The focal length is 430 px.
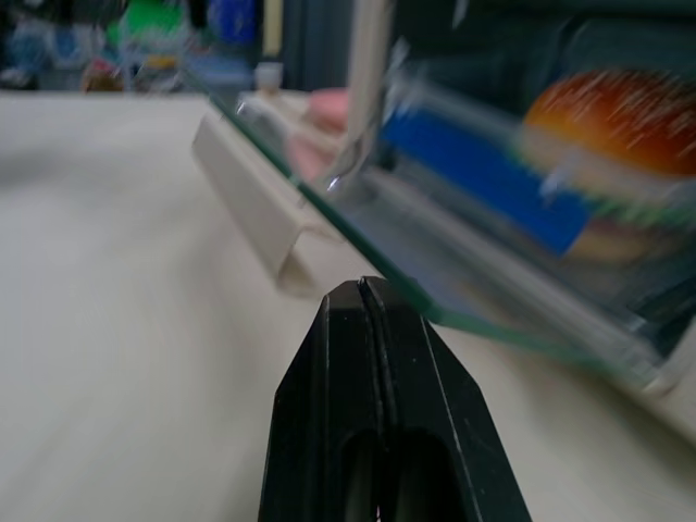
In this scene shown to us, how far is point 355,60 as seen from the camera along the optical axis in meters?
0.273

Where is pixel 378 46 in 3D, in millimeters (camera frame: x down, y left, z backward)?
(-135, -24, -268)

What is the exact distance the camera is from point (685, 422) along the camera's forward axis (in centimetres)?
15.4

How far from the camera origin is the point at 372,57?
0.269m

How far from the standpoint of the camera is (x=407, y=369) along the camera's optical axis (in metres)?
0.064

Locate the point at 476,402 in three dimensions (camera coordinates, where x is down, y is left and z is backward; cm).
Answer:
(2.1, -2.0, -6.3)

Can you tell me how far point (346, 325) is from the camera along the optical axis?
0.236ft

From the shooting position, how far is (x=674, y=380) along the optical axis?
0.513 feet

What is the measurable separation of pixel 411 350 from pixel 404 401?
0.010 metres

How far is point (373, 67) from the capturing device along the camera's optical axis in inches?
10.73

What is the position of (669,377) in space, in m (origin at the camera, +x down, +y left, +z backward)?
(0.044, -0.121, -0.157)

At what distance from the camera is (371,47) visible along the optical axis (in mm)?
266

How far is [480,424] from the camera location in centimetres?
6.0
